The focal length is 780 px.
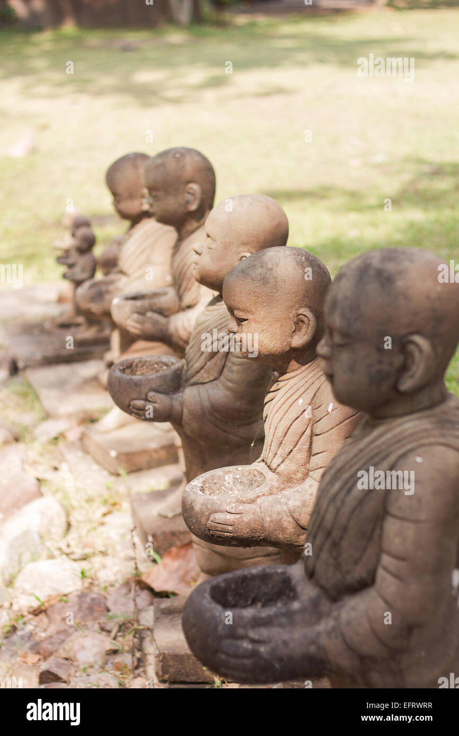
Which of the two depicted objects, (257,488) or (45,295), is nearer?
(257,488)

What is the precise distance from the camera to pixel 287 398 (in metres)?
2.38

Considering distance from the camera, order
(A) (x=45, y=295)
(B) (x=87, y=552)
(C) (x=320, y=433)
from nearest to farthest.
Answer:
1. (C) (x=320, y=433)
2. (B) (x=87, y=552)
3. (A) (x=45, y=295)

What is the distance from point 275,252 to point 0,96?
14.8m

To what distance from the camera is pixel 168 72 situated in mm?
16656

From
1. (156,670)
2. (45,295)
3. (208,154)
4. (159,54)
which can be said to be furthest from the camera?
(159,54)

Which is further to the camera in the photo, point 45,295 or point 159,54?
point 159,54

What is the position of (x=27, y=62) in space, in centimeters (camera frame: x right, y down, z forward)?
(-450, -683, 1747)

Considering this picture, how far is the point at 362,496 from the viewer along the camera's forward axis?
1.77 m

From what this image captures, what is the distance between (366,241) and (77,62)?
12070 mm

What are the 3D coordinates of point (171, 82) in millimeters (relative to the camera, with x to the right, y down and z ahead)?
(-1189, -5859, 16047)

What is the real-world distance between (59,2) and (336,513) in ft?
68.3

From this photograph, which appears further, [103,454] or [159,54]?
[159,54]

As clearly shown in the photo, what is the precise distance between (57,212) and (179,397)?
7.73 m

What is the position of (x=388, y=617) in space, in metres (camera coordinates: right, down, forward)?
(0.34, 0.53, 1.66)

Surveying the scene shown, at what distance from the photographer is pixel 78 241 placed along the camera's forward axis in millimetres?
5734

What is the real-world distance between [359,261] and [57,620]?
2.44m

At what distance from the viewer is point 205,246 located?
2896 mm

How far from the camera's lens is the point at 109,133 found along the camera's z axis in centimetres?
1338

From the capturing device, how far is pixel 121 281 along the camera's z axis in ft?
14.6

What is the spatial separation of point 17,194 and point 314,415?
31.1 ft

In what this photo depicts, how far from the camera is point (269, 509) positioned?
228cm

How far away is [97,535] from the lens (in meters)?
4.05
